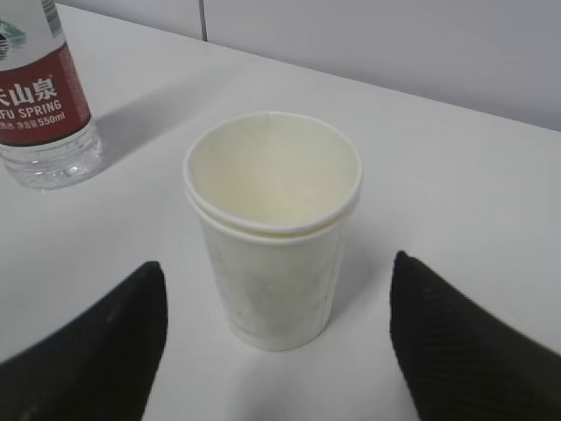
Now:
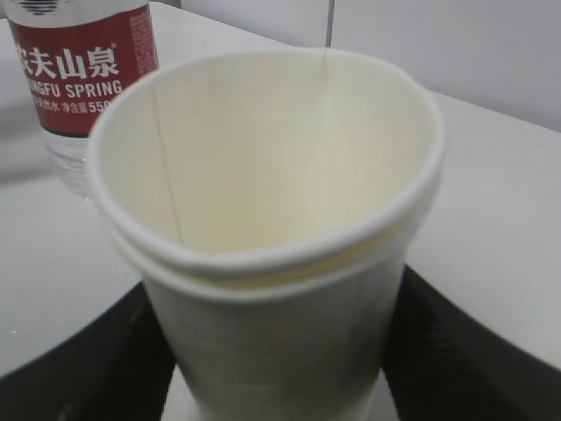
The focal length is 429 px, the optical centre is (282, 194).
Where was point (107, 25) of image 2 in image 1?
[44, 62]
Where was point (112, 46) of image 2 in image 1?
[50, 76]
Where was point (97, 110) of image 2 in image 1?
[45, 124]
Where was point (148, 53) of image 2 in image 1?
[74, 75]
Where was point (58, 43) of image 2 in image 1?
[9, 80]
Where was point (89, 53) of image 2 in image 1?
[34, 84]
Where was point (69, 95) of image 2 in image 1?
[22, 116]
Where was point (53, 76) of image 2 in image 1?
[8, 104]
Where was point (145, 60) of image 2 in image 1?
[73, 81]
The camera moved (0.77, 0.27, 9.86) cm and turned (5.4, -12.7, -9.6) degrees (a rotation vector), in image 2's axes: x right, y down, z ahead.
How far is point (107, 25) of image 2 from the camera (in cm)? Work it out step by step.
Match in image 1: (44, 62)
Lens distortion: small
Corrected for the turn = (44, 62) rotated by (-5.4, 12.7, 9.6) degrees = (179, 88)
Parallax in x = 179 - 107 = 72 px
Pixels from centre = 179 - 282 = -103 px
Depth = (focal length × move right - pixels from centre × move ahead) / parallax = (429 × 0.77 - (-103) × 9.86) / 72 = (330.33 - (-1015.58)) / 72 = 1345.91 / 72 = 18.7 cm
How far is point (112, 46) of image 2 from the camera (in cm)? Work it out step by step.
Match in image 1: (50, 76)
Lens distortion: small
Corrected for the turn = (50, 76) rotated by (-5.4, 12.7, 9.6) degrees = (181, 101)
Parallax in x = 181 - 112 = 69 px
Pixels from centre = 181 - 282 = -101 px
Depth = (focal length × move right - pixels from centre × move ahead) / parallax = (429 × 0.77 - (-101) × 9.86) / 69 = (330.33 - (-995.86)) / 69 = 1326.19 / 69 = 19.2 cm
